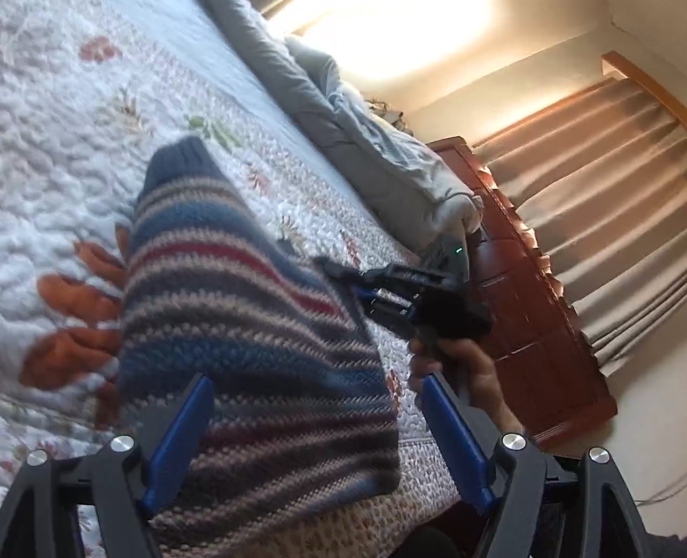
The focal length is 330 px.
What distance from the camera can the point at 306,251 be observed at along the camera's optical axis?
49.9 cm

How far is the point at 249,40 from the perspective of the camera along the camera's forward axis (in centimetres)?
78.8

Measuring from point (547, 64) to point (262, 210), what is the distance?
2584 millimetres

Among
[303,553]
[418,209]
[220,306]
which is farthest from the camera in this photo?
[418,209]

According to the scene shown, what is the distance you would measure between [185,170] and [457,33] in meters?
2.375

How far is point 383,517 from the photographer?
0.302m

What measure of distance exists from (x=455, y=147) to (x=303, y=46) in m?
1.162

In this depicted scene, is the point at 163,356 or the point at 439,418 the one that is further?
the point at 163,356

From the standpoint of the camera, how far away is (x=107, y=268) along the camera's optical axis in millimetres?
168

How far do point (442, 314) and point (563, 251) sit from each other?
1376 mm

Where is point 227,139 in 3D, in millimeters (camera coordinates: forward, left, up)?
(458, 178, 221)

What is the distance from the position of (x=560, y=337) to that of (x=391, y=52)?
1941mm

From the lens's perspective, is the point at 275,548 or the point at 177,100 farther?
the point at 177,100

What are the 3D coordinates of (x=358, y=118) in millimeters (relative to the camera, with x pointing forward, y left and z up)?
(1049, -60, 562)

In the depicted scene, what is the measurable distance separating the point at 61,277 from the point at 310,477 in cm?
18.4

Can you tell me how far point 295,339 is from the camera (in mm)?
185

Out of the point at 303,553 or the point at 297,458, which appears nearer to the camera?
the point at 297,458

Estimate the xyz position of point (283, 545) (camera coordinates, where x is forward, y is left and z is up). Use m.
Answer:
(0.177, 0.039, -0.195)

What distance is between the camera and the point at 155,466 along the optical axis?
0.198 feet

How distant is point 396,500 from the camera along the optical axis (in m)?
0.345

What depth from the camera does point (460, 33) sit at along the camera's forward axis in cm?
168.9

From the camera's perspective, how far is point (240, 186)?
41.3 cm

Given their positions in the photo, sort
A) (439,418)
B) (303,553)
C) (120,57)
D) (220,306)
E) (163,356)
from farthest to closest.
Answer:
1. (120,57)
2. (303,553)
3. (220,306)
4. (163,356)
5. (439,418)
